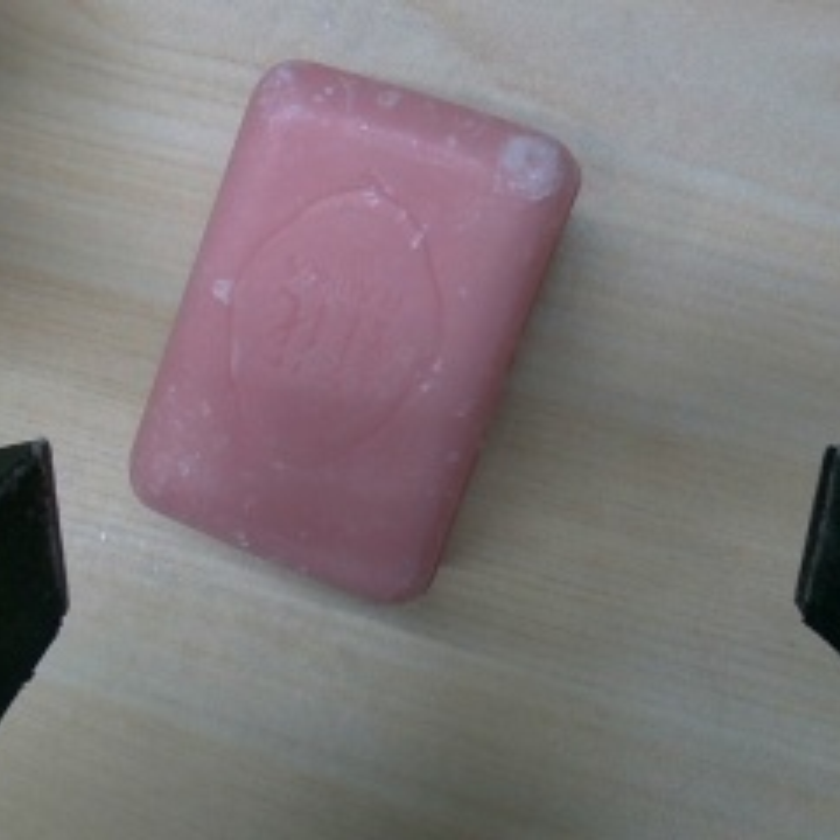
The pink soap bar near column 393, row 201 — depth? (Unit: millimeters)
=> Depth: 114 millimeters.
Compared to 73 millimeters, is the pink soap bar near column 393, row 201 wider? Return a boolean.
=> false
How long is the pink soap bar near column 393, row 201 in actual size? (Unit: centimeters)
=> It's 7.5 centimeters long.
